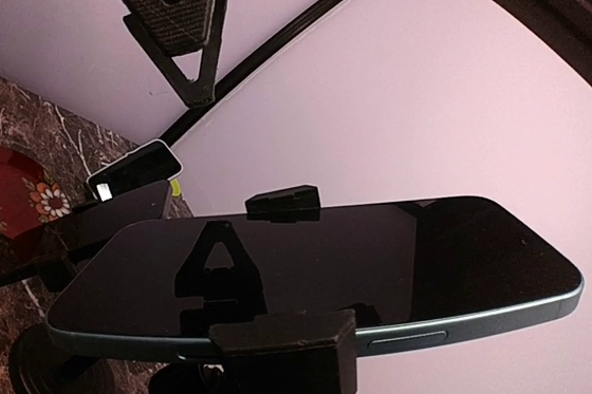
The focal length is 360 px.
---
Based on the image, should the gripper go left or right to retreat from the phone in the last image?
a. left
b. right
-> a
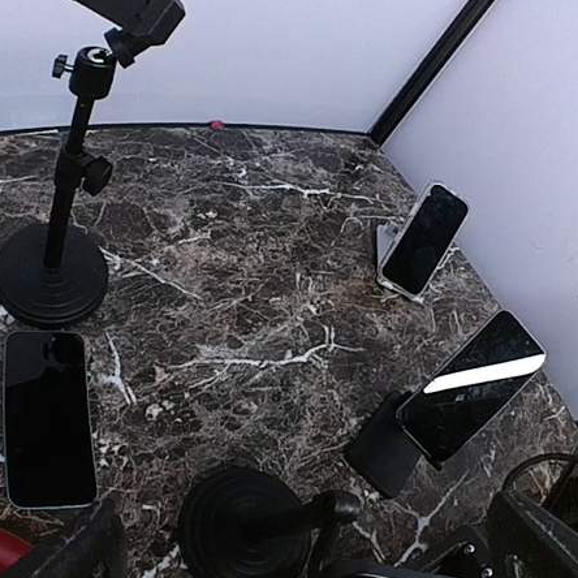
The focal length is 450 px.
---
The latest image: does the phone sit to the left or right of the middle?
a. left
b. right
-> a
